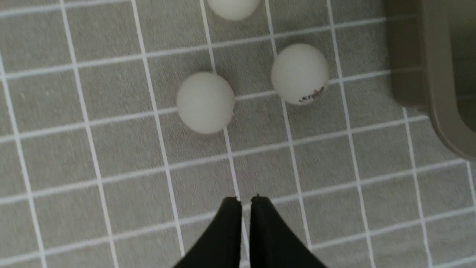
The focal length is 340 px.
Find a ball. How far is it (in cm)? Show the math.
Position in the image: (299, 72)
Opposite edges: (279, 94), (321, 52)
Apparent size = √((321 − 279)² + (94 − 52)²) = 59 px
True size ≈ 3.9 cm
Depth = focal length × true size / apparent size = 340 × 3.9 / 59 = 22.5 cm
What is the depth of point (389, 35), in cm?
25.6
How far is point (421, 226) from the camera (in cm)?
27.1
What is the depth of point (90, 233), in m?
0.240
